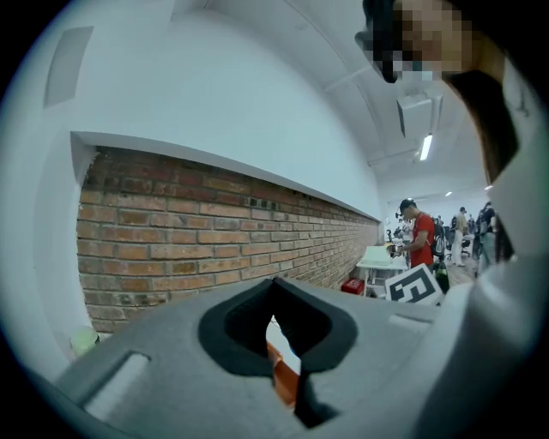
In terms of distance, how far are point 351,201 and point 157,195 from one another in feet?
5.161

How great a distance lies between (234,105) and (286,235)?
729 mm

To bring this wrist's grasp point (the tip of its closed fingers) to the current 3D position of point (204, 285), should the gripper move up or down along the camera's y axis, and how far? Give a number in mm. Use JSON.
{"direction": "down", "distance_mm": 223}

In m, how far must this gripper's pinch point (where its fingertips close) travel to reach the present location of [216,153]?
0.443

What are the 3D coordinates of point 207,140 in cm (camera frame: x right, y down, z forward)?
(-22.8, -26.2, 37.1)

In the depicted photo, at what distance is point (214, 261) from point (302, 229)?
60.7cm

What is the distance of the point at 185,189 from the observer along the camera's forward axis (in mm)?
446

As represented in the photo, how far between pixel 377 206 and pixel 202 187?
4.286m

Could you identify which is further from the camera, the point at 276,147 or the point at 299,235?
the point at 299,235

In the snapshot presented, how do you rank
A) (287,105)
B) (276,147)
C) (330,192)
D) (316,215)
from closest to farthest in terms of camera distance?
(276,147)
(287,105)
(330,192)
(316,215)

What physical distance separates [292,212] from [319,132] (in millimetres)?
751

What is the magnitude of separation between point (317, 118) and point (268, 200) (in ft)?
3.145

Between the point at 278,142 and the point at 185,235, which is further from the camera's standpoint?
the point at 278,142

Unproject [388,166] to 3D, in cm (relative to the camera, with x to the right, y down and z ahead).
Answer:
(378.4, -168.6, 332.3)

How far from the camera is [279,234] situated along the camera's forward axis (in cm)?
74.5

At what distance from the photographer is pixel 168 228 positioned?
15.56 inches

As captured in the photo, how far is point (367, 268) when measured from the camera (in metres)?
1.363

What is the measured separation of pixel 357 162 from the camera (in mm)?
1827

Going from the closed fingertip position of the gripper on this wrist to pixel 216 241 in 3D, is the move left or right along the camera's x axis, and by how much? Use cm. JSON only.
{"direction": "left", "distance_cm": 25.0}

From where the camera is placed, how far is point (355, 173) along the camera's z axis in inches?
63.04

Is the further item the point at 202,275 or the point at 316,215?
the point at 316,215

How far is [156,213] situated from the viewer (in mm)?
370

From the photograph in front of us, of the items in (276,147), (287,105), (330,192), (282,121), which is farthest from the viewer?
(330,192)

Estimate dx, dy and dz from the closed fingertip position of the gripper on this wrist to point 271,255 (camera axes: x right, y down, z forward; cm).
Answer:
(-2.4, 16.0, 58.3)

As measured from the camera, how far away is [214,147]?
15.23 inches

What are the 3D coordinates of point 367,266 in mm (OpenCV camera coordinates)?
(1144, 604, 1334)

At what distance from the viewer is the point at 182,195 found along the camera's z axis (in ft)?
1.429
